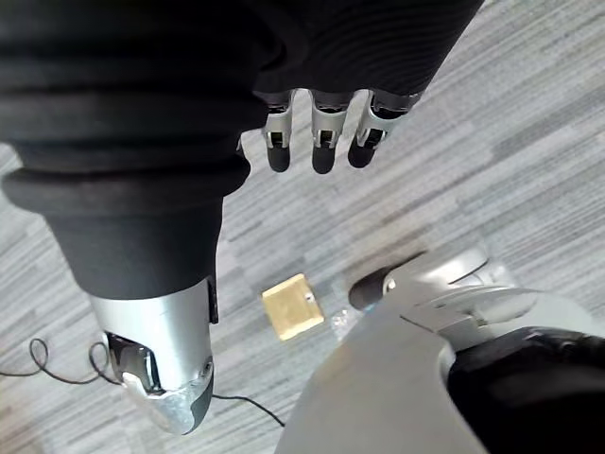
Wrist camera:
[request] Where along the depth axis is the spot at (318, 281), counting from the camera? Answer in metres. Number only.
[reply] 0.636
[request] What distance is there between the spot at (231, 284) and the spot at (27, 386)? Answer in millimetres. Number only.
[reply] 779
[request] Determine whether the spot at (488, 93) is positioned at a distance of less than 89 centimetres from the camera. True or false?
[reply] True
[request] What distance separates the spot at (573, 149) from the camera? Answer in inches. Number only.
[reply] 20.5
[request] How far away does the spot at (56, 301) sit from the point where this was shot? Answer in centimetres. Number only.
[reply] 86.1
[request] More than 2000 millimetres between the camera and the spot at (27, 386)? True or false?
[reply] False
